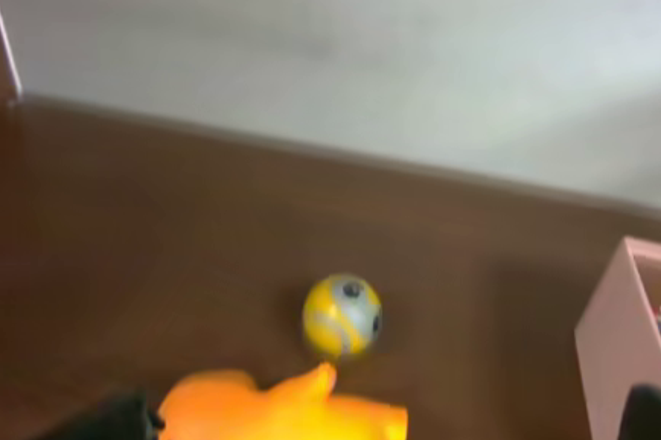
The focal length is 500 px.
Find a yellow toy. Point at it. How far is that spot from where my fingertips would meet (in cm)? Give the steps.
Where the fingertips would meet: pixel (387, 413), depth ≈ 9.5 cm
Yellow toy: pixel (340, 314), depth ≈ 34.0 cm
Ahead = object depth - fingertip depth = 34.0 - 9.5 = 24.5 cm
Right of the fingertips ≈ -3.4 cm
Down from the fingertips ≈ 1.8 cm
Distance = sqrt(ahead^2 + right^2 + down^2) = sqrt(24.5^2 + (-3.4)^2 + 1.8^2) = 24.8 cm
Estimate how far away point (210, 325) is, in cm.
38.0
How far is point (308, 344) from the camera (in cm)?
37.7
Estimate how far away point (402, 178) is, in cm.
60.7
